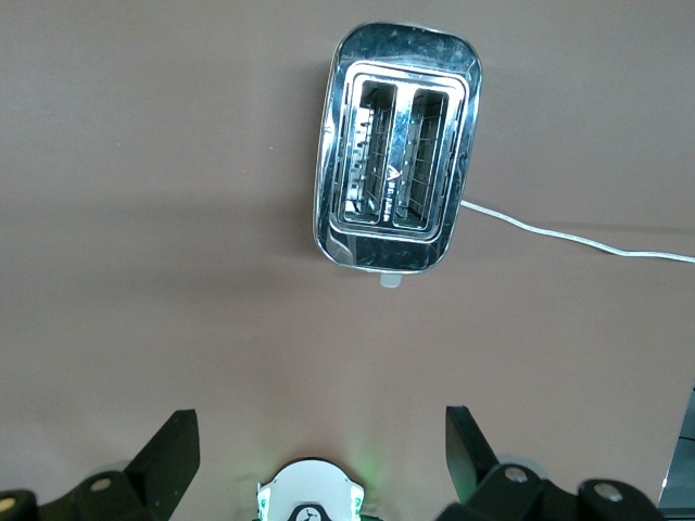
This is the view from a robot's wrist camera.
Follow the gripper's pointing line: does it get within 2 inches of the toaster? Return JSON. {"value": false}
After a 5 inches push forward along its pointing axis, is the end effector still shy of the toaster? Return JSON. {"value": true}
